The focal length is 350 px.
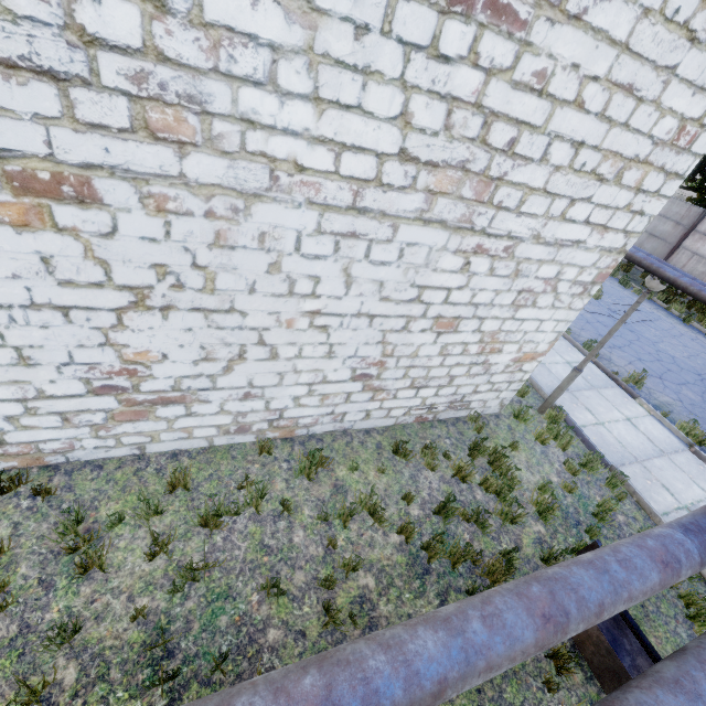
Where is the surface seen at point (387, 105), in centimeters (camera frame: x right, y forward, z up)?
(29, 294, 206)

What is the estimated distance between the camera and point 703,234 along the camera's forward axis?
17625 millimetres

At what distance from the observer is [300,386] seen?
16.2 ft

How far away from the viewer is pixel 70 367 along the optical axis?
3.63m

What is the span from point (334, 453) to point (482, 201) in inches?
161

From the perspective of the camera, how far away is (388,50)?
269cm

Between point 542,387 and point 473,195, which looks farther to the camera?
point 542,387

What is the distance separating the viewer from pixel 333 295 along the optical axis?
160 inches

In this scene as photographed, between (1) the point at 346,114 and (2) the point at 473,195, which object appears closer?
(1) the point at 346,114

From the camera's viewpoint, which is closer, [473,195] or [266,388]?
[473,195]

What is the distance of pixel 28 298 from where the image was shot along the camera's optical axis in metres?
3.07

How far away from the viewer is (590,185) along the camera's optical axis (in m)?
4.18

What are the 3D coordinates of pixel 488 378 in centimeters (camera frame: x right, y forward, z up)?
(244, 639, -47)

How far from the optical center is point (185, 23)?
227 cm

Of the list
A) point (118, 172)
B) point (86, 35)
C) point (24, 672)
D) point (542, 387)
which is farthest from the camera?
point (542, 387)

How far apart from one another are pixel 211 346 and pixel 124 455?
2.18 meters

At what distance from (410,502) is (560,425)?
12.5 feet

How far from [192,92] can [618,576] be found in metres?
6.03

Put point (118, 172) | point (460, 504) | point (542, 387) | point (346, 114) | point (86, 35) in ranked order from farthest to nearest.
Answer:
point (542, 387), point (460, 504), point (346, 114), point (118, 172), point (86, 35)

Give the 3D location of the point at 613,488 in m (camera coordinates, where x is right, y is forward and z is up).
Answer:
(4.81, 6.51, -2.49)

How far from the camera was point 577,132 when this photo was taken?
366cm

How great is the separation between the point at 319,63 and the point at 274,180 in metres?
0.90

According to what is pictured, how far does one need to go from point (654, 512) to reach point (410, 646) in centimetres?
594
